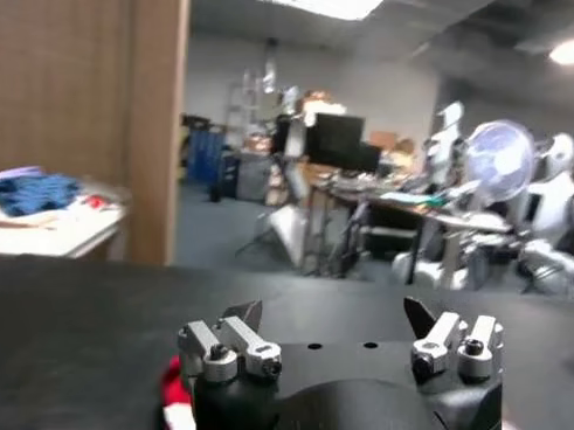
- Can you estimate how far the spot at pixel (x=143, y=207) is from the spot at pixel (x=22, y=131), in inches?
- Around 18.9 inches, point to point.
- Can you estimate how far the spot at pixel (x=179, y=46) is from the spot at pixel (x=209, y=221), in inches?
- Around 150.8 inches, point to point.
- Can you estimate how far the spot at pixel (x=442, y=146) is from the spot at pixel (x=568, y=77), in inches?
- Around 172.4 inches, point to point.
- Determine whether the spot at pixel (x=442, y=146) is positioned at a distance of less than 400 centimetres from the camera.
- yes
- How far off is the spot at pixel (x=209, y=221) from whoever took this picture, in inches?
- Somewhere near 184.0 inches.
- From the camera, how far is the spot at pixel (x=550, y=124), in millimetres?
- Somewhere near 5671 millimetres.
